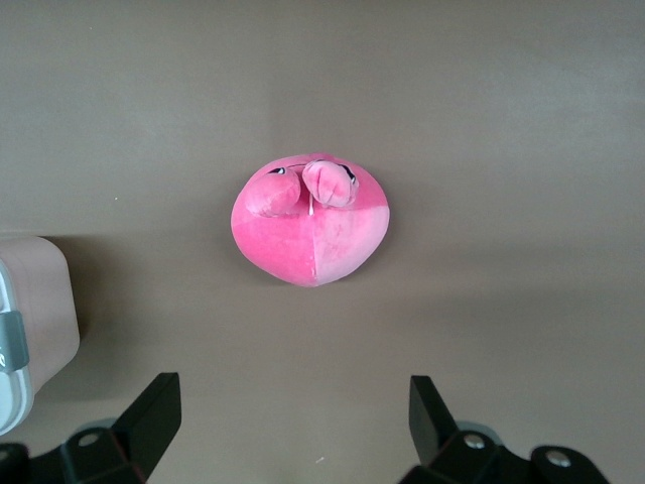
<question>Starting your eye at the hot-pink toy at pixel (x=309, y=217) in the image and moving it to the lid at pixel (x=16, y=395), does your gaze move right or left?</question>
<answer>left</answer>
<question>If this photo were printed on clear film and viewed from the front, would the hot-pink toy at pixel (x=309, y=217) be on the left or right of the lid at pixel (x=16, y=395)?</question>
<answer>right</answer>
